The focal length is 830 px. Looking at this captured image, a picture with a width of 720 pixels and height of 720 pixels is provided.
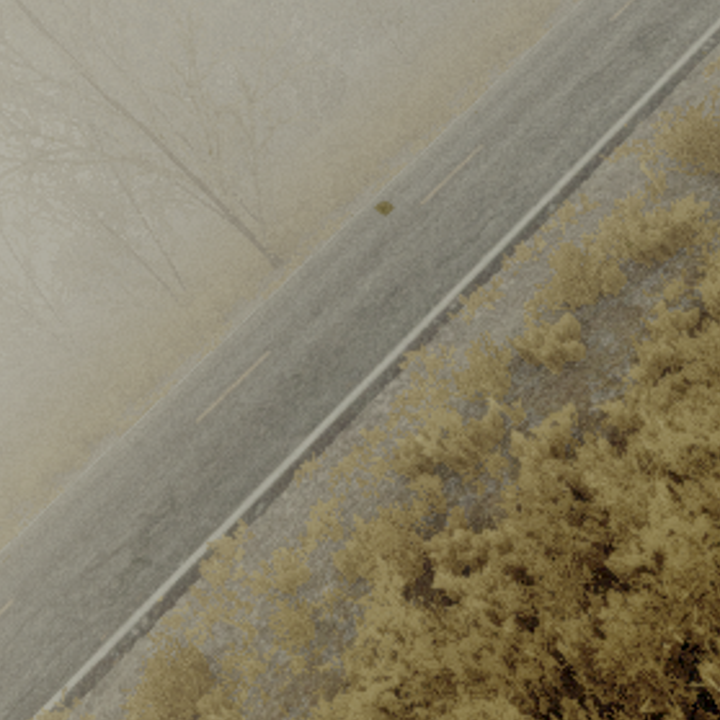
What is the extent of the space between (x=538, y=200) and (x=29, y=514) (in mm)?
11982

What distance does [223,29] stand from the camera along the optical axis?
3005 cm

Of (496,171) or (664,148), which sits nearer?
(664,148)

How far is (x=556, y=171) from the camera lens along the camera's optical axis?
10594mm

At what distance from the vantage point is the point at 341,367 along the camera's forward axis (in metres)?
10.4

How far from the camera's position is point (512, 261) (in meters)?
9.71

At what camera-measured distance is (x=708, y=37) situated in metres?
10.6

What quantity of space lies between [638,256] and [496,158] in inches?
222

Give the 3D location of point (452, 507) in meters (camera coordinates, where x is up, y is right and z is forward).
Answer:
(-1.21, 0.79, 6.78)

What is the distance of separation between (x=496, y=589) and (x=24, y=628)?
7632 millimetres

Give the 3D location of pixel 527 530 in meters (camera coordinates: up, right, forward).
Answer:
(-1.13, 1.13, 5.43)

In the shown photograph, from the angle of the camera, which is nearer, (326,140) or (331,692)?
(331,692)

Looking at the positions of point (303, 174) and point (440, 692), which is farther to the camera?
point (303, 174)

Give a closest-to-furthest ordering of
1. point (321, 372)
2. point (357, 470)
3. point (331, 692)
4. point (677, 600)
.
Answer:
point (677, 600) → point (331, 692) → point (357, 470) → point (321, 372)

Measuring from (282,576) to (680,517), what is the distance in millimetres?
3864

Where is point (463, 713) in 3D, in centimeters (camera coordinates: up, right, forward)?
(-187, 56, 436)

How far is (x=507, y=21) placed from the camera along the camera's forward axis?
2048 centimetres

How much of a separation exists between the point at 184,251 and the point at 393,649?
27072 millimetres

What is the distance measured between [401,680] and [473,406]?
3035mm

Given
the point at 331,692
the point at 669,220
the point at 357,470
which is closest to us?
the point at 331,692

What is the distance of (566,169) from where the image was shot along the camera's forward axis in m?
10.4

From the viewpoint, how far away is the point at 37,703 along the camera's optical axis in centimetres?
912

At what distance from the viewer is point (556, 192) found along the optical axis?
1012 cm
